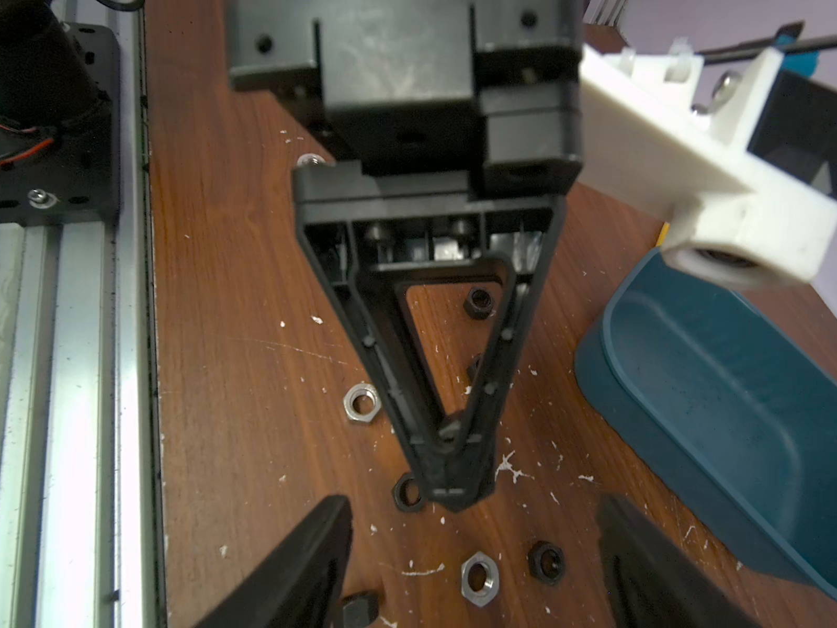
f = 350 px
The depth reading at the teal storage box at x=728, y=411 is 33.8 cm.
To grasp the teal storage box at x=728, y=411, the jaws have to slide right.
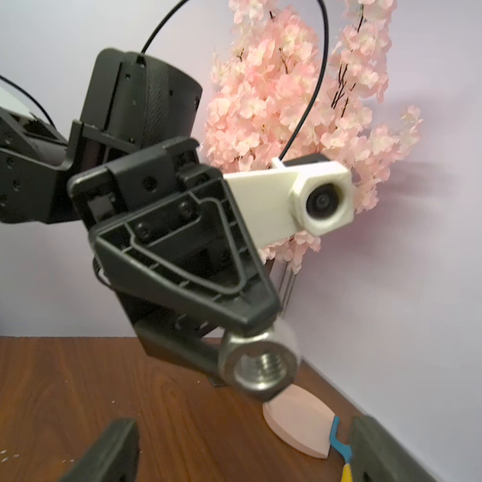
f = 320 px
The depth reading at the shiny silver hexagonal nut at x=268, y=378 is 11.2 cm.
